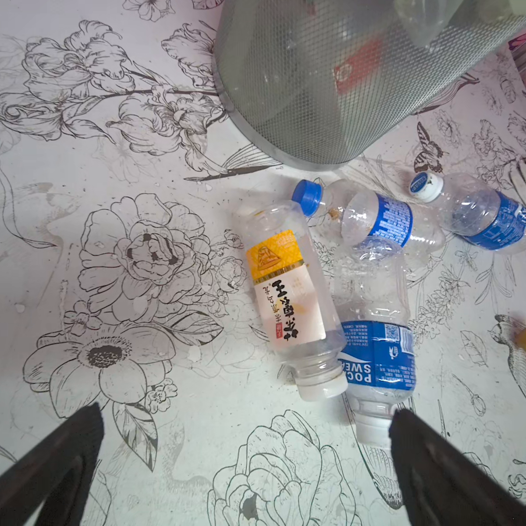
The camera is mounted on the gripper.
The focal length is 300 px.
how much left or right till im lined up with the crumpled blue-label bottle at <378, 337>
(Unit: centimeters) Format: JSON Count left as positive. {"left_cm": -10.9}
If we only count the gripper's forward direction, how far is the yellow-label bottle at <288, 300> from the fingertips? (Unit: centimeters) Format: JSON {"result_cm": 14.1}
aim check on the yellow-label bottle at <288, 300>, tolerance 2.5 cm
Format: JSON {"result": false}
Would moving the gripper 5 cm in its pointing direction leave it still before the crumpled blue-label bottle at <378, 337>? Format: JSON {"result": true}
